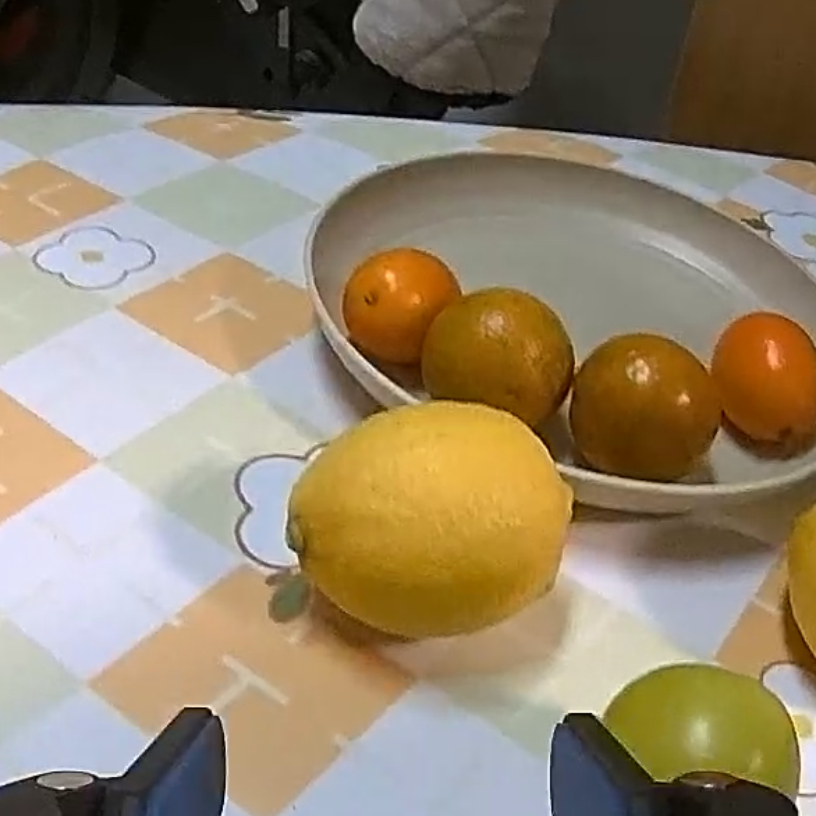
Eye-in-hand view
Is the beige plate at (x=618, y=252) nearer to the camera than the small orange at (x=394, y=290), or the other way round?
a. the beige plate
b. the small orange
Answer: b. the small orange
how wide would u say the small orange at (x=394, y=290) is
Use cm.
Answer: 2.9 cm
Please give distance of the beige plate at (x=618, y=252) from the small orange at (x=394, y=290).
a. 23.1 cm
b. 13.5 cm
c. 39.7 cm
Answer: b. 13.5 cm
